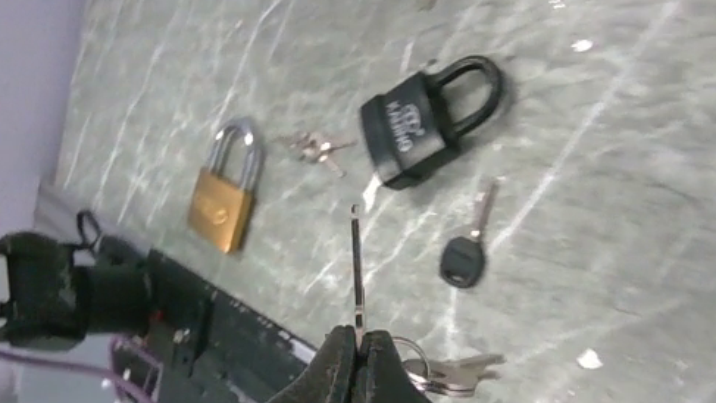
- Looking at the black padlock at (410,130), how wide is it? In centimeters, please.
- Approx. 5.4 centimetres.
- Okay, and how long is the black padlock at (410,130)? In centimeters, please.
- Approx. 8.8 centimetres.
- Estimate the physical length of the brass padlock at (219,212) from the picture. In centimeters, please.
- Approx. 10.1 centimetres.
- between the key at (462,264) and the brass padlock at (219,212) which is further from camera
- The brass padlock.
